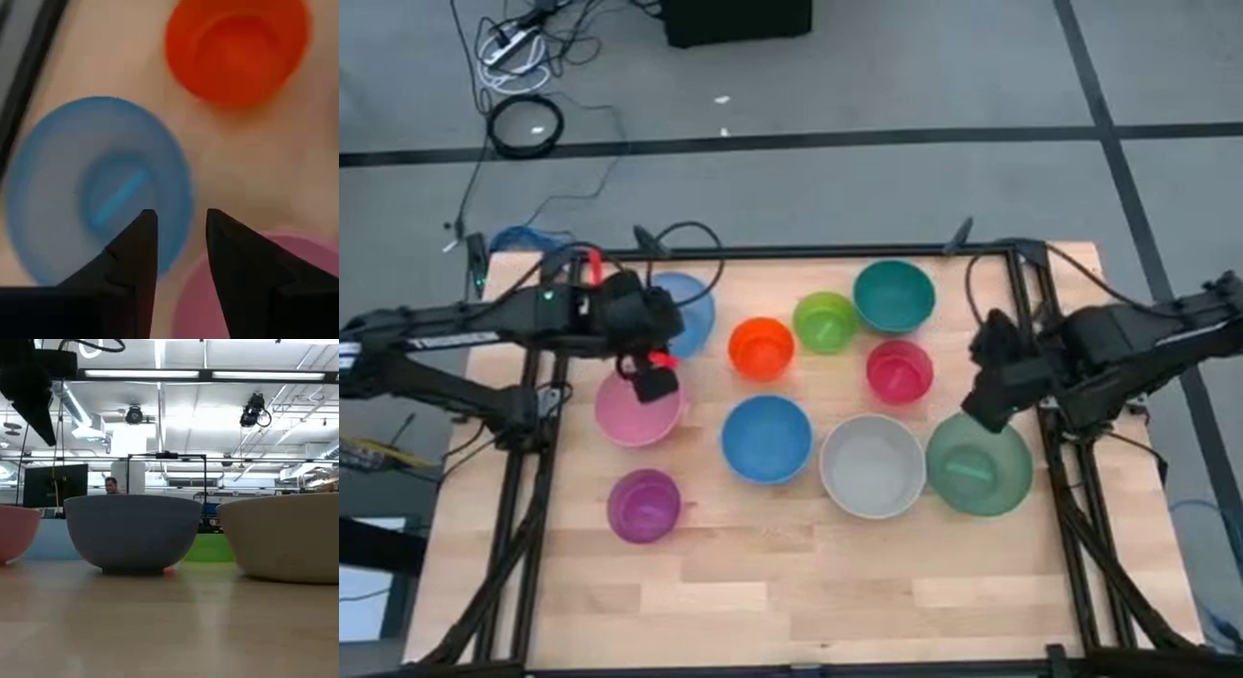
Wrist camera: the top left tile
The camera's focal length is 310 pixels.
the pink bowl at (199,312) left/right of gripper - Right.
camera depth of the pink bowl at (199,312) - 0.223 m.
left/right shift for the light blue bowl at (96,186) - 0.074 m left.
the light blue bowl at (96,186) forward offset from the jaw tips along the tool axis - 0.203 m.
